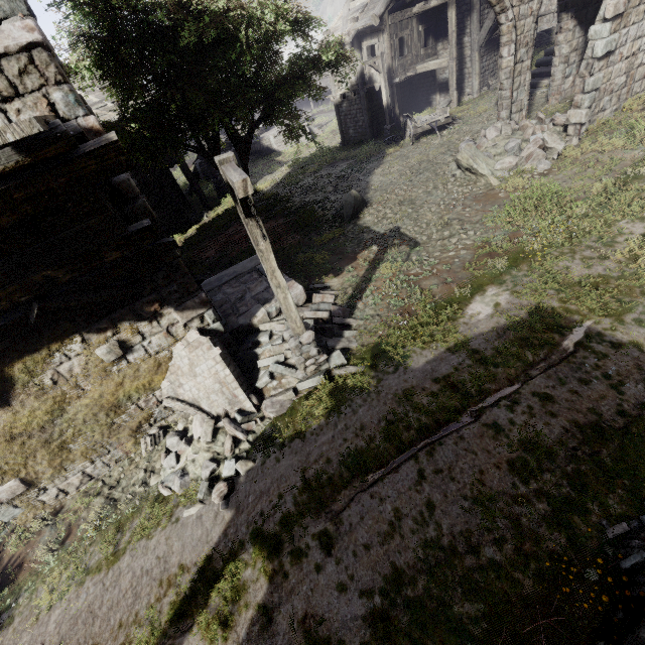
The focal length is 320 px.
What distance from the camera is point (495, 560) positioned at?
409 centimetres

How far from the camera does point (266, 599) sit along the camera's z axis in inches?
182

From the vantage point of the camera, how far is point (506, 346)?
20.3 feet

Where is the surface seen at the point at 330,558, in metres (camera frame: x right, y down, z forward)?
(0.11, 3.46, 4.72)

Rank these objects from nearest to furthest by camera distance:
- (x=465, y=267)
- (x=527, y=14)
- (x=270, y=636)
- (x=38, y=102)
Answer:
(x=270, y=636), (x=38, y=102), (x=465, y=267), (x=527, y=14)

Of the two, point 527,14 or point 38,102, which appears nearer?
point 38,102

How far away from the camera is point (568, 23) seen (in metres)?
12.1

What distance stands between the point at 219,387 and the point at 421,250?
6811 mm

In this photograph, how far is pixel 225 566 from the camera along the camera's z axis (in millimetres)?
5133

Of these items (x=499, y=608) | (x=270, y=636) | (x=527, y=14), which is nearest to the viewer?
(x=499, y=608)

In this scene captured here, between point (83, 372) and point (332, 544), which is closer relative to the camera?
point (332, 544)

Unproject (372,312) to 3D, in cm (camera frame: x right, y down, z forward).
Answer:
(130, -25, 842)

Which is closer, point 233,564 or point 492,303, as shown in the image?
point 233,564

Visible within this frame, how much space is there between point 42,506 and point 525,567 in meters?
9.41

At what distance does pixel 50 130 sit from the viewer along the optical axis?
11.0 feet

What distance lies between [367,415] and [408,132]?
17825 mm

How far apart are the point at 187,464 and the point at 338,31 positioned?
25.3m

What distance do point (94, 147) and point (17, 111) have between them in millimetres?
2067

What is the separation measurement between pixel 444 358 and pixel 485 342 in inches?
33.4

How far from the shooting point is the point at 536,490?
14.5 ft

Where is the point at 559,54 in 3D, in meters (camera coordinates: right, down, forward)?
(9.38, -10.58, 12.75)

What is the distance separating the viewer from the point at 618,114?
35.1 ft

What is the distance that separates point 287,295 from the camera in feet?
20.5
